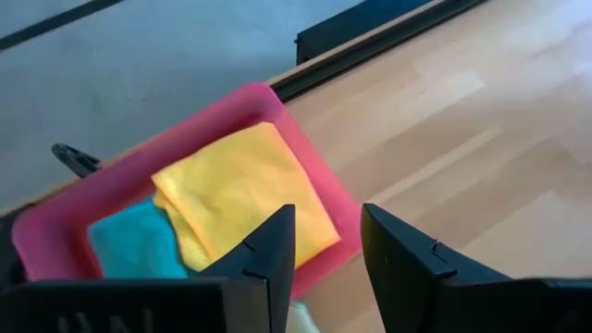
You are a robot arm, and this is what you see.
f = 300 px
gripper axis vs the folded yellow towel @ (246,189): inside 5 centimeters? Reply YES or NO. NO
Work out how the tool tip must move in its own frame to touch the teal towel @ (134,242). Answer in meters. 0.166 meters left; 0.106 meters down; 0.144 meters forward
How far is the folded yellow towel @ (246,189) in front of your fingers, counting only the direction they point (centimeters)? 18.1 centimeters
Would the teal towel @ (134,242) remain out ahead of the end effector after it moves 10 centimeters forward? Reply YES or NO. YES
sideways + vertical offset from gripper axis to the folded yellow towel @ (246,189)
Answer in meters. 0.064 meters left; 0.066 meters down
